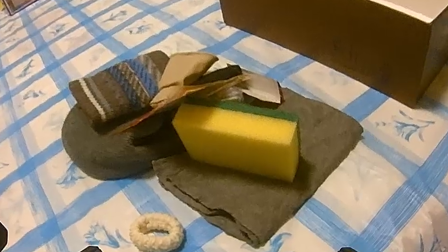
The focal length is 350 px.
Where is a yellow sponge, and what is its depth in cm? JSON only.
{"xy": [226, 134], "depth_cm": 30.8}
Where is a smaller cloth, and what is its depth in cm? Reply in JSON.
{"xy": [119, 91], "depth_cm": 41.9}
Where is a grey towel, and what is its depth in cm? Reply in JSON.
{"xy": [249, 206], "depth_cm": 32.2}
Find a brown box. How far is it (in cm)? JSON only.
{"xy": [383, 15], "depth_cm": 32.7}
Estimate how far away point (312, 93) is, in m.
0.420
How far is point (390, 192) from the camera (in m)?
0.313
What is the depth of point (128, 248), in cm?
33.2
